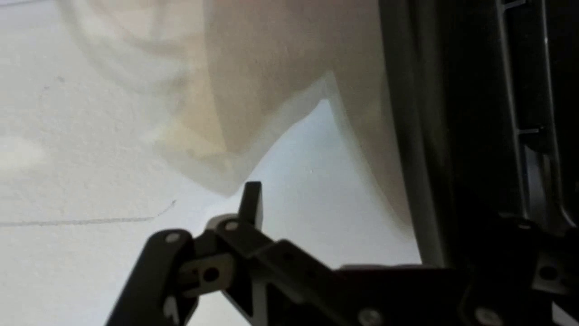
Query: Give me the direct distance from pixel <64, 297> to pixel <70, 140>. (Unit: cm)
Result: 11.4
Query: How far off is pixel <52, 33> from whoever took this picture? (Unit: cm)
Result: 18.2
Query: Please give distance of pixel <21, 170> from pixel <158, 89>. (Unit: cm)
Result: 9.4
Query: Which has the larger distance to the camera, pixel <70, 140> or pixel <64, 297>?
Result: pixel <64, 297>
Query: How far is pixel <158, 89> from me, looking through this camera? (Unit: cm)
Result: 20.6
Query: From this vantage point, how far off is pixel <21, 170>? (Unit: cm)
Result: 19.9
